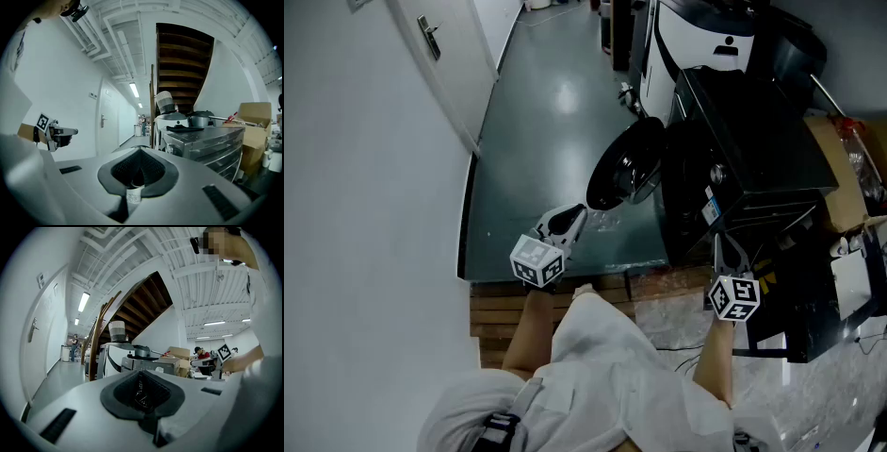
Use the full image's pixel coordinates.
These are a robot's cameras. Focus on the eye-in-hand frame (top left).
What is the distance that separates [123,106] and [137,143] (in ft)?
5.81

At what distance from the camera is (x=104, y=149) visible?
4.926 feet

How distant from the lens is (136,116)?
14.771 feet

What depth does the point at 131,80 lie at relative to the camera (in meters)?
2.02

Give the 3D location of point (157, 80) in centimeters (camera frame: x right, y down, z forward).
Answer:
(37.1, -75.5, 135.5)

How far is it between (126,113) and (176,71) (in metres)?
2.65

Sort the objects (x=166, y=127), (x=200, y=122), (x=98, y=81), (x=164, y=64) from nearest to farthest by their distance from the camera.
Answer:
(x=166, y=127), (x=200, y=122), (x=164, y=64), (x=98, y=81)

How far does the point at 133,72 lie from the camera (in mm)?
1697

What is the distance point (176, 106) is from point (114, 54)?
1869mm

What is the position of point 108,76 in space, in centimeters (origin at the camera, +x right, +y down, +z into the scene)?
(-96.9, -112.0, 171.0)

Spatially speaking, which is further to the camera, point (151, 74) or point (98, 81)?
point (151, 74)

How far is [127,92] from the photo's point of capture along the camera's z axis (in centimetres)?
333.4

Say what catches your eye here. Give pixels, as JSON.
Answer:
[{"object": "machine", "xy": [207, 141]}]

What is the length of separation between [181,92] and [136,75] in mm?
1369

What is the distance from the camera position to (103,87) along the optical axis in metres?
1.54

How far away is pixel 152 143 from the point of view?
78.28 inches

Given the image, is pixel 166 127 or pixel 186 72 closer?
pixel 166 127

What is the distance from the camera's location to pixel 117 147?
2.15m
